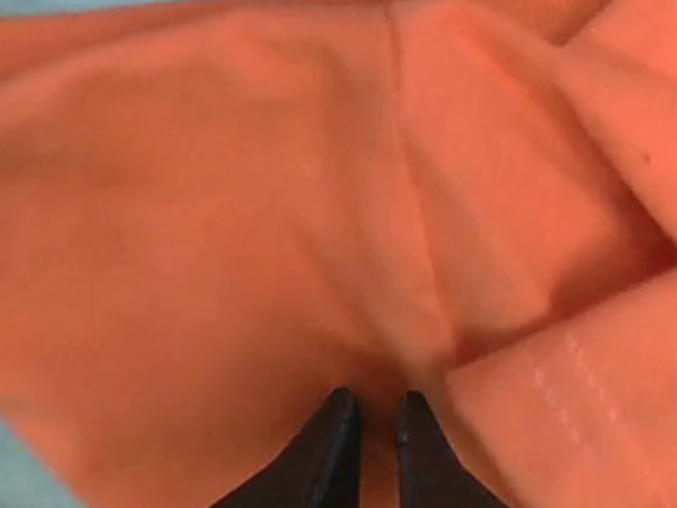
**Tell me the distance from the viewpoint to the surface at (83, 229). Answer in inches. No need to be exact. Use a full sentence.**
The surface at (83, 229) has a depth from the camera of 6 inches.

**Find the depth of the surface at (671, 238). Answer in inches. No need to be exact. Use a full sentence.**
The surface at (671, 238) lies at roughly 6 inches from the camera.

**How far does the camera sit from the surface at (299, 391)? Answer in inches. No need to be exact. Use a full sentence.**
Along the camera's viewing axis, the surface at (299, 391) is 6 inches out.

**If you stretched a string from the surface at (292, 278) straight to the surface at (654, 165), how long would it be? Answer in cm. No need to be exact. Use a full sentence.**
Taking depth into account, the surface at (292, 278) and the surface at (654, 165) are 6 centimetres apart.

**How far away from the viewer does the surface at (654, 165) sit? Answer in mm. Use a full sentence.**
In this image, the depth of the surface at (654, 165) is roughly 135 millimetres.

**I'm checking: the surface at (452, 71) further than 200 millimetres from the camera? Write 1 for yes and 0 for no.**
0

